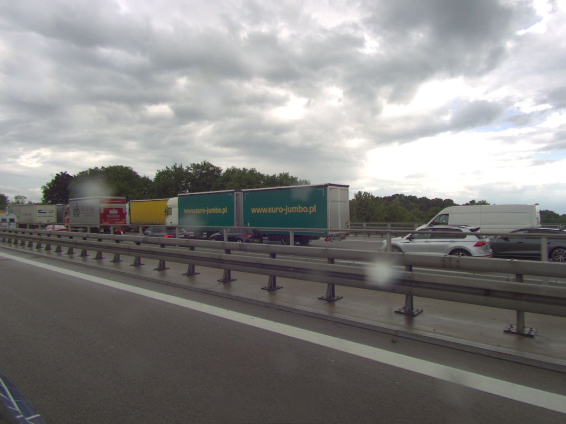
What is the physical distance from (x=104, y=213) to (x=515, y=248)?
33.1 meters

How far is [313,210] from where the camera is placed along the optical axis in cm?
2240

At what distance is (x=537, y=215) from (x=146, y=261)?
1906 cm

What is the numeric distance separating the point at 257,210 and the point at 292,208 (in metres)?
3.36

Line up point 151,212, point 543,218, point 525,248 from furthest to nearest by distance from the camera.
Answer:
point 151,212 > point 543,218 > point 525,248

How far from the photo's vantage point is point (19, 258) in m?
13.1

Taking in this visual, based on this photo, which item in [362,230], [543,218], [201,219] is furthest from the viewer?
[201,219]

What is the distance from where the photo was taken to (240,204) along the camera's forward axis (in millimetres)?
27332

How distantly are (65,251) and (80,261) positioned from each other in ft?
13.5

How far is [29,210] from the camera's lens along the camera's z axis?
50.1 meters

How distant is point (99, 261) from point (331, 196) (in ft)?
44.9

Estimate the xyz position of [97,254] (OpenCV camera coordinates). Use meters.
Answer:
(-6.89, 1.53, 13.08)

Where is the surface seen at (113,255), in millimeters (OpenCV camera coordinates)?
(-5263, 1312, 10993)

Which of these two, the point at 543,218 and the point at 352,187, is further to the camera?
the point at 352,187

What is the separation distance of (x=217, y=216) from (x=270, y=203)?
19.7 ft

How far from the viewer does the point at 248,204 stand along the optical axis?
86.4 ft

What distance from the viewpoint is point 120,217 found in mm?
35092

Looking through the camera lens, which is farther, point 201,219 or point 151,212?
point 151,212

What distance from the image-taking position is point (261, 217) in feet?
83.1

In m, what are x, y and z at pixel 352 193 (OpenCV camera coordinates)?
(4.57, -1.20, 23.36)

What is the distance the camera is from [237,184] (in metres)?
74.8

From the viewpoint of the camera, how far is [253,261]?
11475mm

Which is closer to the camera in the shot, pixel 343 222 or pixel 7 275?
pixel 7 275
